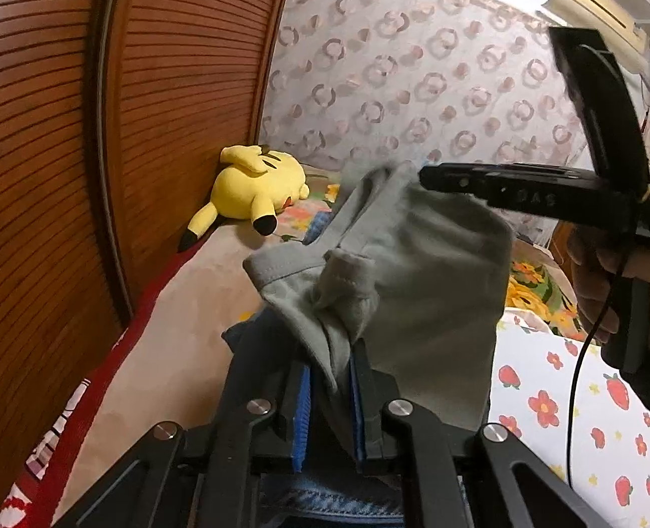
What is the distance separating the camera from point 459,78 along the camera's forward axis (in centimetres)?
149.8

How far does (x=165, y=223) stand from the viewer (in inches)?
26.29

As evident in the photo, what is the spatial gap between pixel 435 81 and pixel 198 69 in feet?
4.950

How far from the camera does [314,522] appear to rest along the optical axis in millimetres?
104

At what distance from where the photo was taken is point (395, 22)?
1379mm

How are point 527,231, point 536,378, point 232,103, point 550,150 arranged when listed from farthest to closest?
point 527,231, point 550,150, point 232,103, point 536,378

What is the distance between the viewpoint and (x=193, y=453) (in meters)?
0.062

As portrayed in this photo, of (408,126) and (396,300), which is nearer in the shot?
(396,300)

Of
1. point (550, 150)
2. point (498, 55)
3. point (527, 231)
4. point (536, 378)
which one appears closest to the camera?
point (536, 378)

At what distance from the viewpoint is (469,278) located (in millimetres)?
158

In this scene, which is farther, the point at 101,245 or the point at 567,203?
the point at 101,245

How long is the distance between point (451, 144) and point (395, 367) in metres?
1.945

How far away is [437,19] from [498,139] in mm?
849

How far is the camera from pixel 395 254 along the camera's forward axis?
16.3 centimetres

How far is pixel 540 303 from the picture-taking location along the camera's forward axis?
0.941m

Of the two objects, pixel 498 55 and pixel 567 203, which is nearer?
pixel 567 203

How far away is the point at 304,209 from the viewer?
1.000m

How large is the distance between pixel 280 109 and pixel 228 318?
1.664 metres

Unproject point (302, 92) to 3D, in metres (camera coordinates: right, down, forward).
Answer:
(-0.142, -1.068, 1.718)

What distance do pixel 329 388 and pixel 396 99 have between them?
1.917 meters

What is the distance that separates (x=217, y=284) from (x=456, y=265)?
544mm

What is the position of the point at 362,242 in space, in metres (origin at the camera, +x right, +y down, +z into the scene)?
(0.020, -0.011, 0.165)

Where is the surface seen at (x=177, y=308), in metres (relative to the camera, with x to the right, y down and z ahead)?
(-0.281, 0.083, 0.539)
